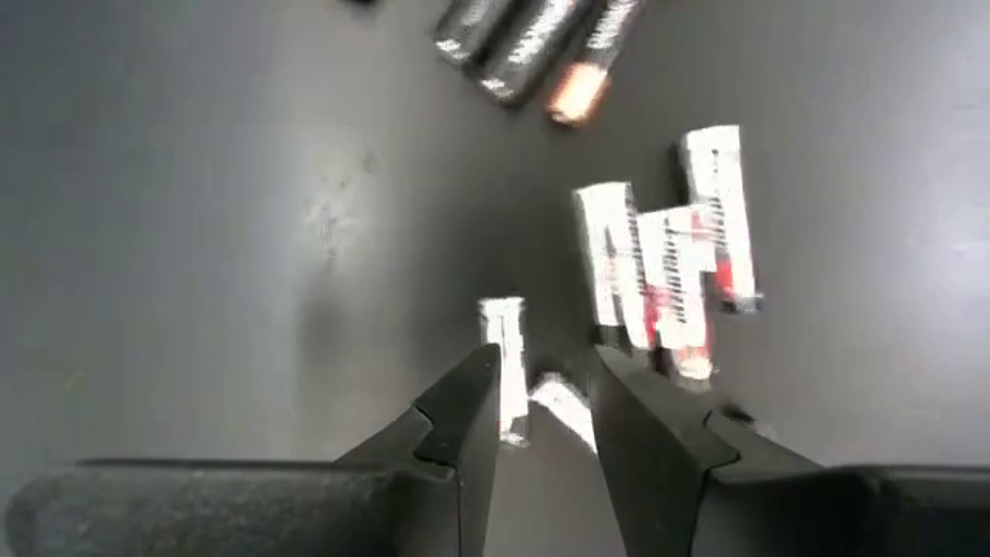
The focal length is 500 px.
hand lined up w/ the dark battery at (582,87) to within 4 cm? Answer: Nope
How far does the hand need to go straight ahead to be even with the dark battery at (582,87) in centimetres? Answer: 3.5
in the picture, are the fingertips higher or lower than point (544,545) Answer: Higher
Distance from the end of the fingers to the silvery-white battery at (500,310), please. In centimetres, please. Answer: 3.1
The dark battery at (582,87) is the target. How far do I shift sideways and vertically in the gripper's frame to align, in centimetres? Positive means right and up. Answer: (1.0, 5.9)
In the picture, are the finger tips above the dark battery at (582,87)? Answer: Nope
